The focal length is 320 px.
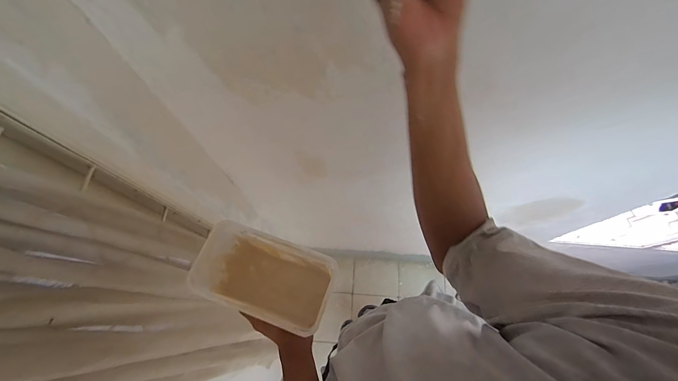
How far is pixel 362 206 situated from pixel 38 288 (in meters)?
1.177

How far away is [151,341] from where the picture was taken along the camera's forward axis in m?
0.564

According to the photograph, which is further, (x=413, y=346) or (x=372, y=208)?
(x=372, y=208)

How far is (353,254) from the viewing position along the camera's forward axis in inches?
82.07

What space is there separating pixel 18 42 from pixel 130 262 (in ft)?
1.159

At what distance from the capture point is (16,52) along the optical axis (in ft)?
1.232

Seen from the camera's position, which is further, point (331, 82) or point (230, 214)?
point (230, 214)

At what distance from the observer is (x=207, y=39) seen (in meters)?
0.483

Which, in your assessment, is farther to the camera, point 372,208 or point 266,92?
point 372,208

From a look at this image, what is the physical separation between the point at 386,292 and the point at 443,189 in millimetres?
1932

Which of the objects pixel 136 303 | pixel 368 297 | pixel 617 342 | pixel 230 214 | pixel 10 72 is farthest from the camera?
pixel 368 297

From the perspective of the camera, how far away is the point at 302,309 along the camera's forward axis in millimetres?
574

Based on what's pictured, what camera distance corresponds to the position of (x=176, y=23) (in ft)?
1.524

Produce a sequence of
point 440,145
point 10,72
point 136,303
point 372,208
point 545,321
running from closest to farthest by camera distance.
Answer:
1. point 545,321
2. point 440,145
3. point 10,72
4. point 136,303
5. point 372,208

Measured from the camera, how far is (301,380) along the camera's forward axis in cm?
50.8

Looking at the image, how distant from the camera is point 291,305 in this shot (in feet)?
1.870

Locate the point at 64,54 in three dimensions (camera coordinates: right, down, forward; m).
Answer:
(-0.377, -0.187, 0.432)

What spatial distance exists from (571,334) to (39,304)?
552 mm

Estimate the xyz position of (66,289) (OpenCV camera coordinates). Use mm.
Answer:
(-366, 132, 423)

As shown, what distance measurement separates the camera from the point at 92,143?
0.490 metres

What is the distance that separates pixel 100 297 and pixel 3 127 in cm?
25.7

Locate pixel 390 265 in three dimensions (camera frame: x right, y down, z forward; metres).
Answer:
(0.345, 0.503, 2.103)

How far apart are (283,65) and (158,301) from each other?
1.542 ft
